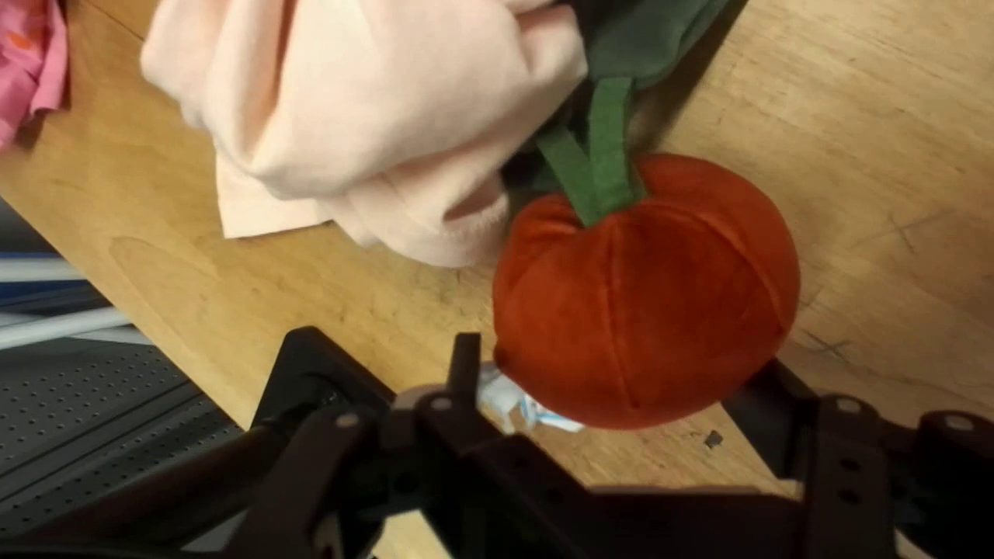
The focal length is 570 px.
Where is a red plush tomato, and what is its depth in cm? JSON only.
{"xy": [644, 311], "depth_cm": 11.9}
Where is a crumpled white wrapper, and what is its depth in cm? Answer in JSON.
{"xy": [505, 400], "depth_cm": 22.3}
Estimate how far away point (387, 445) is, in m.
0.113
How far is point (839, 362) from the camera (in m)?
0.174
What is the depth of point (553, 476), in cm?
9.0
